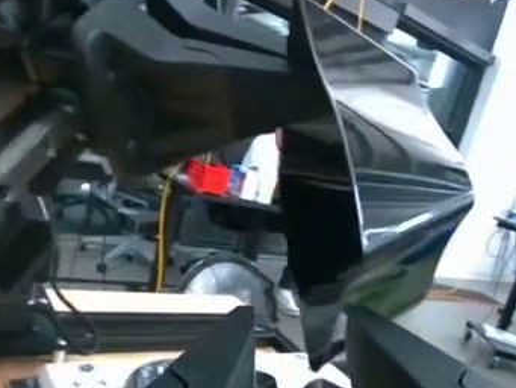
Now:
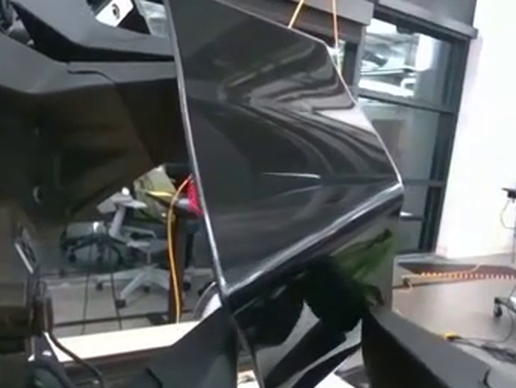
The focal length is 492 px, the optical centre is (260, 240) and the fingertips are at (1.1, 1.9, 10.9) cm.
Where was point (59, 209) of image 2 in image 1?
[143, 162]
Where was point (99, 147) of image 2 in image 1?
[188, 114]
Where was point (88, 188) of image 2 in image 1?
[167, 148]
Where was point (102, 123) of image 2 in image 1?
[200, 95]
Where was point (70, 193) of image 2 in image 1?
[149, 149]
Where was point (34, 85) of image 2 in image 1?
[156, 53]
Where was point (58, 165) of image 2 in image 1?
[150, 123]
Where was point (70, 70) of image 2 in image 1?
[185, 45]
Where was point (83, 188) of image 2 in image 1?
[161, 147]
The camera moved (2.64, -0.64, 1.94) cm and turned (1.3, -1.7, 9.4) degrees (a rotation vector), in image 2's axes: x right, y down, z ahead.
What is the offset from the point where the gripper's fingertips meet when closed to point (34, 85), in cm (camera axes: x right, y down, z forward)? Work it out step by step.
In image 1: (156, 53)
Lens distortion: small
Without the rotation = (156, 53) rotated by (-1.3, 1.7, -9.4) degrees = (144, 85)
Disparity in x = 144 - 34 = 110 px
Pixels from centre = 144 - 260 = -116 px
Depth = (focal length * move right - pixels from centre * move ahead) / disparity = (492 * 2.64 - (-116) * 1.94) / 110 = (1298.88 - (-225.04)) / 110 = 1523.92 / 110 = 13.9 cm
Right of the camera = (x - centre x) * depth / focal length = (34 - 260) * 13.9 / 492 = -6.4 cm
Down from the camera = (y - centre y) * depth / focal length = (85 - 240) * 13.9 / 492 = -4.4 cm
Offset = (right, down, depth) - fingertips = (-6.4, -4.4, 13.9) - (1.1, 1.9, 10.9) = (-7.5, -6.3, 3.0) cm
Would the fingertips close on that exact spot? no
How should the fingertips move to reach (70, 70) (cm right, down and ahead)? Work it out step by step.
In image 1: (185, 45)
Lens distortion: small
Without the rotation = (185, 45) rotated by (-1.3, 1.7, -9.4) degrees = (171, 72)
Disparity in x = 171 - 70 = 101 px
Pixels from centre = 171 - 260 = -89 px
Depth = (focal length * move right - pixels from centre * move ahead) / disparity = (492 * 2.64 - (-89) * 1.94) / 101 = (1298.88 - (-172.66)) / 101 = 1471.54 / 101 = 14.6 cm
Right of the camera = (x - centre x) * depth / focal length = (70 - 260) * 14.6 / 492 = -5.6 cm
Down from the camera = (y - centre y) * depth / focal length = (70 - 240) * 14.6 / 492 = -5.0 cm
Offset = (right, down, depth) - fingertips = (-5.6, -5.0, 14.6) - (1.1, 1.9, 10.9) = (-6.7, -6.9, 3.7) cm
Would the fingertips close on that exact spot? no
